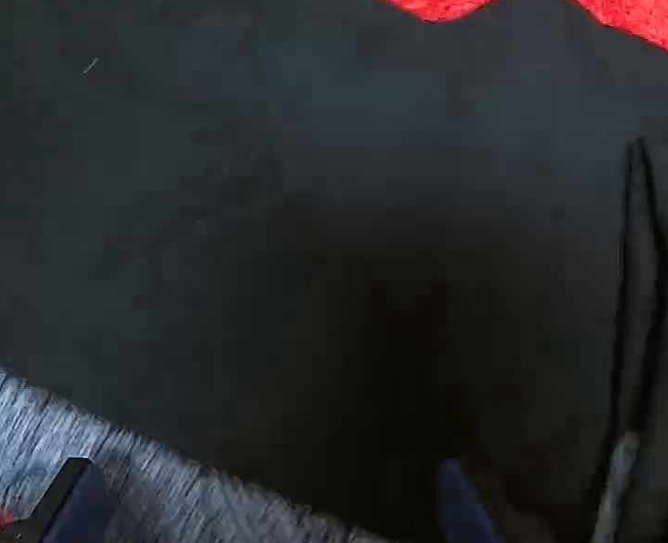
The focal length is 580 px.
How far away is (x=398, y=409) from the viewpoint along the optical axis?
12.8cm

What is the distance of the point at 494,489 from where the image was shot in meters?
0.097

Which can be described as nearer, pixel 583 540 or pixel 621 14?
pixel 583 540

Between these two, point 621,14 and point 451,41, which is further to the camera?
point 621,14

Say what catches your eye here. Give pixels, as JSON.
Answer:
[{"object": "pants", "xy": [243, 204]}]

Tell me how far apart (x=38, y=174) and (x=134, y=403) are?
0.227 ft

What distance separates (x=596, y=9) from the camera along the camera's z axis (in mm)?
230

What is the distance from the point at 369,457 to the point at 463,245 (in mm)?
57

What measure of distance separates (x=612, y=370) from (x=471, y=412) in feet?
0.119

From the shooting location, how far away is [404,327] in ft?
0.446

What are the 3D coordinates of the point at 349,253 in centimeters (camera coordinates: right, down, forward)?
(0.4, -0.5, 14.4)

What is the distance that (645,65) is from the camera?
0.526ft

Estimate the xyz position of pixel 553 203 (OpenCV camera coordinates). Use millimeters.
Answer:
(58, -18, 144)

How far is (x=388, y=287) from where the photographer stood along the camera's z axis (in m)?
0.140

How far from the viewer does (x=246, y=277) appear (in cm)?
14.2

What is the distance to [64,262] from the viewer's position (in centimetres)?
13.8

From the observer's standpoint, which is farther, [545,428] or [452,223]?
[452,223]

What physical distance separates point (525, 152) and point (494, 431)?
76 mm
